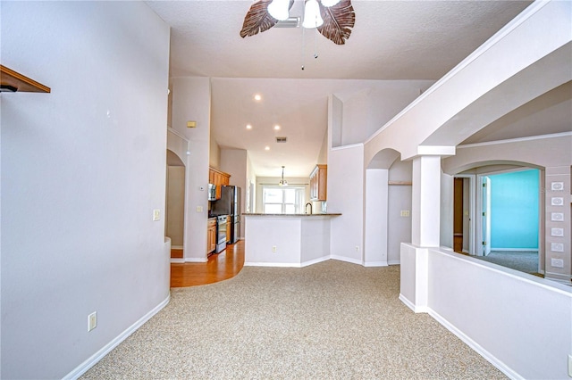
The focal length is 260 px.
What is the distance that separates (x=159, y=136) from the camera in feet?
9.78

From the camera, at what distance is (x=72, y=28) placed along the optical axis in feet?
6.07

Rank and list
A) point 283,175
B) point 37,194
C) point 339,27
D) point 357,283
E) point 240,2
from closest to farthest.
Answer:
point 37,194 < point 339,27 < point 240,2 < point 357,283 < point 283,175

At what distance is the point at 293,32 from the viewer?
12.4ft

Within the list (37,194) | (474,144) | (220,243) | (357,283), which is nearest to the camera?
(37,194)

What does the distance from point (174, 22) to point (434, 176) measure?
374cm

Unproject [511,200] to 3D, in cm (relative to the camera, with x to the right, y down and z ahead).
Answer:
(653, 30, 759)

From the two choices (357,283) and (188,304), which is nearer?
(188,304)

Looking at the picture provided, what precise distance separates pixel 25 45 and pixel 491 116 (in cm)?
351

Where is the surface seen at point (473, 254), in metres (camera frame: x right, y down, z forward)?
(4.72, 1.63, 6.61)

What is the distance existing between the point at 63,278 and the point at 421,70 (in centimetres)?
580

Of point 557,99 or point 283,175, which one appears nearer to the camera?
point 557,99

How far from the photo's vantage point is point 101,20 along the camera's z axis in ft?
6.94

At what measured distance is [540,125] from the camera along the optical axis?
14.3 feet

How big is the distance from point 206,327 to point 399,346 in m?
1.77

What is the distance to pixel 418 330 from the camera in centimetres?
255

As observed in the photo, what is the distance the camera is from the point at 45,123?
1.64 metres

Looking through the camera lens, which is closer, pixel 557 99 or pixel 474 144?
pixel 557 99

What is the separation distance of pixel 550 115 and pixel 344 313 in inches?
176

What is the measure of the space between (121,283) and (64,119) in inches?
55.5

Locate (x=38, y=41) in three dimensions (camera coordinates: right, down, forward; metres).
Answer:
(-1.52, -0.92, 1.62)

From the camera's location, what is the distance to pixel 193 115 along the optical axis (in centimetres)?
552

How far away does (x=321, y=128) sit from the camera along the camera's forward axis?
759cm
